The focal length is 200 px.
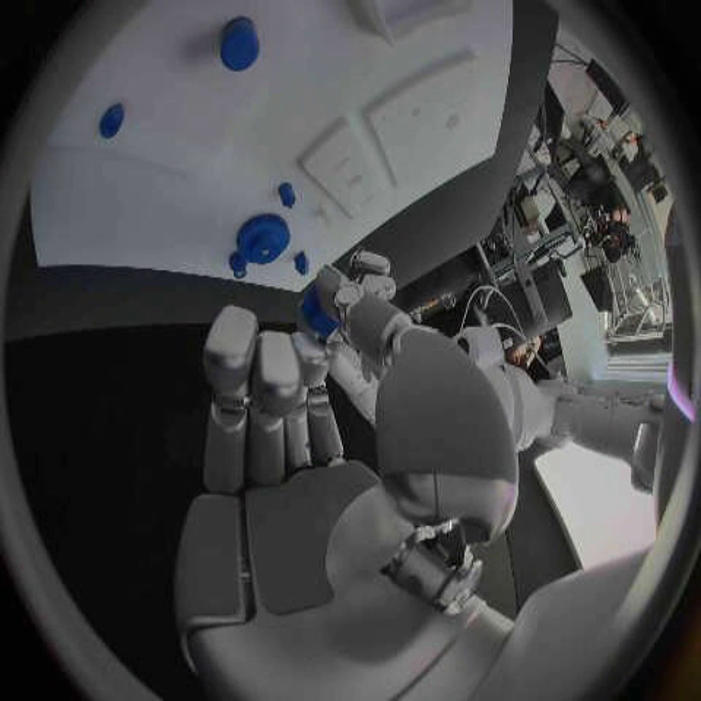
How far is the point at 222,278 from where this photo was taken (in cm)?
23.3

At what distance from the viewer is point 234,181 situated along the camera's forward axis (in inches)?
5.04

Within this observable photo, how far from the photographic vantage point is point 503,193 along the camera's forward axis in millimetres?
293

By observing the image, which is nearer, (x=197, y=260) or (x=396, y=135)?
(x=396, y=135)

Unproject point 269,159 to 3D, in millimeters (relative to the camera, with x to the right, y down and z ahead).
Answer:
(-62, -126, 127)

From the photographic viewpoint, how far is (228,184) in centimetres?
12.7

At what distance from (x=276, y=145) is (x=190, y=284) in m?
0.182

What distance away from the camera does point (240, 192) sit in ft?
0.458

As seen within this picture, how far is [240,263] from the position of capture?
0.203 meters

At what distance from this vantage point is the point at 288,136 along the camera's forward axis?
0.116 meters

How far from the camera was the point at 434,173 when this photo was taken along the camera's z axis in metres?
0.206

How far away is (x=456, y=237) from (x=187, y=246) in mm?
561

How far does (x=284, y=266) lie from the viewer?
10.89 inches

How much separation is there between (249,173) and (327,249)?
16.9 cm

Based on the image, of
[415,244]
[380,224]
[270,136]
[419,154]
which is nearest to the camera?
[270,136]

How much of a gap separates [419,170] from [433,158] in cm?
2.1

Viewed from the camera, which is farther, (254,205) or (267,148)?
(254,205)

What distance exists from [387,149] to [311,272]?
0.208 m

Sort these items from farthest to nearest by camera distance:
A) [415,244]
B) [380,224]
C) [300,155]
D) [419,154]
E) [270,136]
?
[415,244] → [380,224] → [419,154] → [300,155] → [270,136]

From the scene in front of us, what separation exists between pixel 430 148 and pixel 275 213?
0.603 ft

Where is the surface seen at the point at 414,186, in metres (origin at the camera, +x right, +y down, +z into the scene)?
(0.093, -0.177, 0.222)

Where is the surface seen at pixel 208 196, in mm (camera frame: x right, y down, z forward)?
(-117, -105, 125)

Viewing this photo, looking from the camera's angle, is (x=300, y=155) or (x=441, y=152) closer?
(x=300, y=155)
